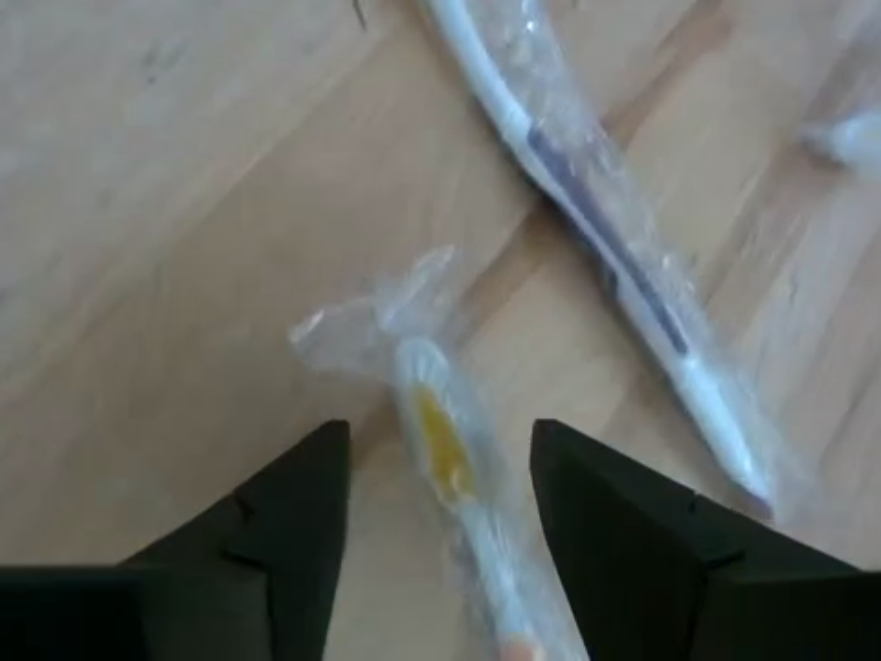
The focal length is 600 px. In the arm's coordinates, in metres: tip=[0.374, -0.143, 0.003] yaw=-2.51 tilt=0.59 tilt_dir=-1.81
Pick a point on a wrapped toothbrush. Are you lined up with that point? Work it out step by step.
Wrapped toothbrush: pixel (454, 458)
Going straight down, the gripper lands at: (424, 436)
Gap right in the picture ≈ 0.006 m
Gap up in the picture ≈ -0.005 m
Picture right, in the arm's axes = (cos(yaw), sin(yaw)) = (cos(-2.51), sin(-2.51)) = (-0.807, -0.590)
Picture up, in the arm's axes = (-sin(yaw), cos(yaw)) = (0.590, -0.807)
Move = gap right * picture right + gap up * picture up = 0.006 * (-0.807, -0.590) + (-0.005) * (0.590, -0.807) = (-0.008, 0.000) m
Target = tip + move = (0.374, -0.143) + (-0.008, 0.000) = (0.366, -0.143) m
Length of the move = sqrt((-0.008)^2 + 0.000^2) = 0.008 m
Lined up (within 0.02 m)? 0.008 < 0.02, so yes
